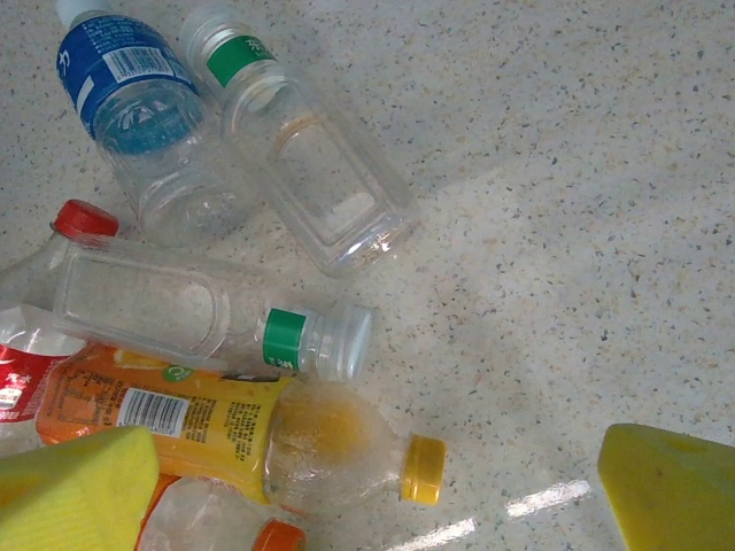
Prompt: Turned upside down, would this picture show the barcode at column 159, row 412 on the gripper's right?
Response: yes

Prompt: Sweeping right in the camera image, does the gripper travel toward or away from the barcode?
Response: away from

